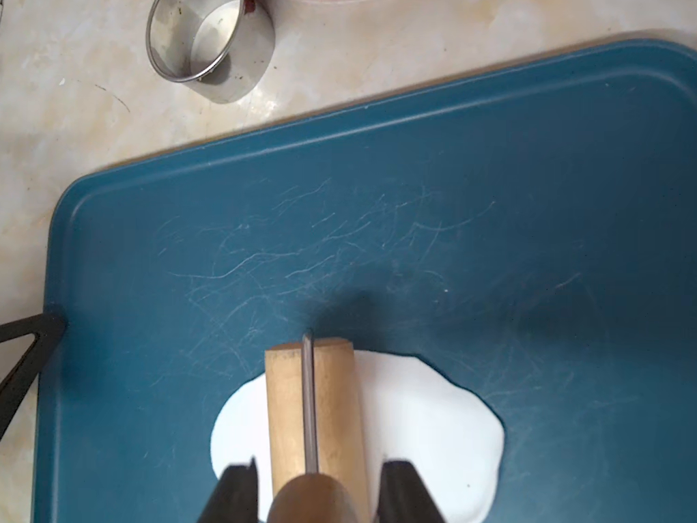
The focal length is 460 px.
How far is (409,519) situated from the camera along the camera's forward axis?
7.3cm

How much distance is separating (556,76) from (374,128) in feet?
0.280

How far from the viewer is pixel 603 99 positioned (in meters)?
0.201

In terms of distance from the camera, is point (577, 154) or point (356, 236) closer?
point (577, 154)

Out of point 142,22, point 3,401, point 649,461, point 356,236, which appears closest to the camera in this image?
point 649,461

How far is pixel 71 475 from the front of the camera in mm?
294

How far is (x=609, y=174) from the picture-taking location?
0.198m

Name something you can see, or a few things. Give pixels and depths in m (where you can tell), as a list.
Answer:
- shiny metal ring (198, 21)
- cylindrical wooden roller (314, 403): 0.182 m
- dough (435, 425): 0.212 m
- scratched blue plastic tray (577, 261): 0.200 m

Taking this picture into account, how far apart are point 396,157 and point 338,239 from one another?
0.049 m

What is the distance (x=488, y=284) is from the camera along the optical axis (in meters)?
0.211

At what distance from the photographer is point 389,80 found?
0.243 m

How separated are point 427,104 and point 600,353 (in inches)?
5.05

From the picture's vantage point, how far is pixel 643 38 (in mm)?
193

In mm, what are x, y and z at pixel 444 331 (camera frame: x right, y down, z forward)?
(43, 29, 216)

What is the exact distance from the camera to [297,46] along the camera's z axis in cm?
26.6

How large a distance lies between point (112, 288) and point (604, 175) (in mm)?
287

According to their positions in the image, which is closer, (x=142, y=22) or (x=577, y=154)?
(x=577, y=154)

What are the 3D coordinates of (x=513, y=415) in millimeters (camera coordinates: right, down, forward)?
(69, 60, 203)
